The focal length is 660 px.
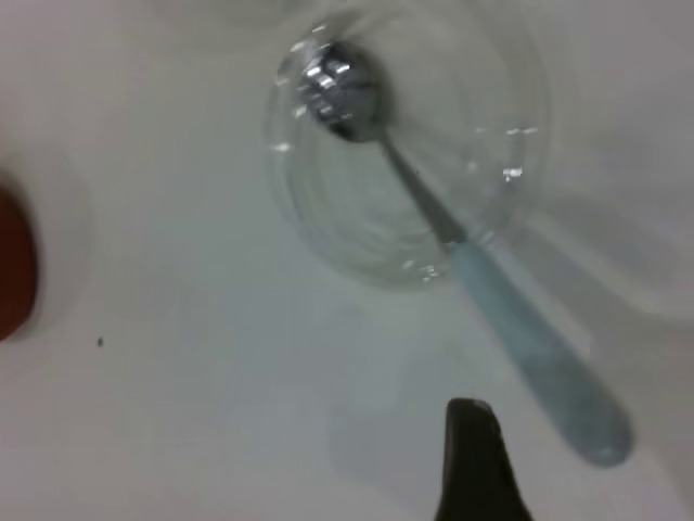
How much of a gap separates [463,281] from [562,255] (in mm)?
31

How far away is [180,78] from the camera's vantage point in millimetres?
269

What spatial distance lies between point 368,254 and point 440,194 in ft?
0.11

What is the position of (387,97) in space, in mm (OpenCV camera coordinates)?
(15, -54, 211)

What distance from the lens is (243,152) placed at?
0.25 metres

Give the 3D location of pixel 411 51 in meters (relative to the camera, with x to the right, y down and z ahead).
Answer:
(0.022, -0.067, 0.205)

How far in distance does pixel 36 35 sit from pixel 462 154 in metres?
0.24

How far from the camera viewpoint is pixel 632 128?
0.17 meters

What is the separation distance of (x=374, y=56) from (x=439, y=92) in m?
0.03

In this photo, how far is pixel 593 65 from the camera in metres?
0.17

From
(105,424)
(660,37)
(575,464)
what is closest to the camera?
(660,37)

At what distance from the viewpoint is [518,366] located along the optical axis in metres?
0.19

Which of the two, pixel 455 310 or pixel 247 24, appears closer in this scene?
pixel 455 310

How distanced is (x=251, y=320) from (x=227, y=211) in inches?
1.74

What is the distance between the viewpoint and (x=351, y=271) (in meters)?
0.23

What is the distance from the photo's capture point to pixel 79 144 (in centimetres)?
31.6

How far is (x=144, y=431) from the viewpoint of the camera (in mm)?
304

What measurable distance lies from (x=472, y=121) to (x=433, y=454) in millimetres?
104

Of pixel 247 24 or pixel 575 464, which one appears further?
pixel 247 24

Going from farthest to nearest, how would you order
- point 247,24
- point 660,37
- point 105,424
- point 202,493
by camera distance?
point 105,424 → point 202,493 → point 247,24 → point 660,37

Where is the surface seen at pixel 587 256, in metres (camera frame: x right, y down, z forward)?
(0.065, -0.003, 0.176)

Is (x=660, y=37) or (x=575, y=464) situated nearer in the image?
(x=660, y=37)

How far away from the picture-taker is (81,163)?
0.32 meters
